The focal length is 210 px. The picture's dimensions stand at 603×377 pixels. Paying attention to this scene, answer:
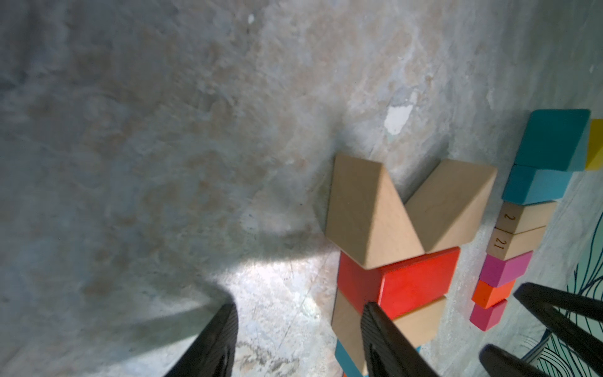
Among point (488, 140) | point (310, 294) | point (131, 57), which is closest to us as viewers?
point (131, 57)

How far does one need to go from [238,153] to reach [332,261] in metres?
0.074

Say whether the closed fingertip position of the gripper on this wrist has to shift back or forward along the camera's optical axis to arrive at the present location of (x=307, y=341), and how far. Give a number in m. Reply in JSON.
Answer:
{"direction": "forward", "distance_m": 0.030}

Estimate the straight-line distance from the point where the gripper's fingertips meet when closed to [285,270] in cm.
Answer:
1.8

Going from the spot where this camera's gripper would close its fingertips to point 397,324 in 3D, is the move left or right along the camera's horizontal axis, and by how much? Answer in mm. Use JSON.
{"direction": "right", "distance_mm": 50}

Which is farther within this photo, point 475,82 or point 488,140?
point 488,140

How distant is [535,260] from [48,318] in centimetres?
44.4

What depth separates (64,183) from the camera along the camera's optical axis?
0.198 feet

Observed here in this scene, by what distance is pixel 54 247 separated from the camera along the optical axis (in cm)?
6.3

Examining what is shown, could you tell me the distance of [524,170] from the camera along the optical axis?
17.0 centimetres

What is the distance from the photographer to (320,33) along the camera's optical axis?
0.262 ft

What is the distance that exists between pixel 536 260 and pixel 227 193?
0.406 meters

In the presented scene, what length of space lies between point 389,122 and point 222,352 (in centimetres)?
11.8

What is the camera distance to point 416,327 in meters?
0.117

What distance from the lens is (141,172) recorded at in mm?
68

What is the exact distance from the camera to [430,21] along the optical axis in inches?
3.93

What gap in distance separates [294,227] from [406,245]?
0.050 meters

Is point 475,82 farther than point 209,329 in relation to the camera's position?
Yes

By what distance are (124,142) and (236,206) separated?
3.9 cm

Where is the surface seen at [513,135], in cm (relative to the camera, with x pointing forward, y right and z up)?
(16.3, 16.8, 4.1)

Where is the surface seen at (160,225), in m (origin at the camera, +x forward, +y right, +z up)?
(0.074, -0.048, -0.011)

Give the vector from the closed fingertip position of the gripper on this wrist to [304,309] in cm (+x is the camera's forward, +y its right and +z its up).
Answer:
(2.1, 0.4, -1.0)

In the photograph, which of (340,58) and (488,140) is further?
(488,140)

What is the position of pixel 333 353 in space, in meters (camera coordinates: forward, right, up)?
(0.139, 0.024, -0.099)

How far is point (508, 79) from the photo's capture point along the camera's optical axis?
140 millimetres

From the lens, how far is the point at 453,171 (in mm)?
121

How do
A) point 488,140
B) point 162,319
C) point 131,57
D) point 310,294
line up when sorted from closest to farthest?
point 131,57, point 162,319, point 310,294, point 488,140
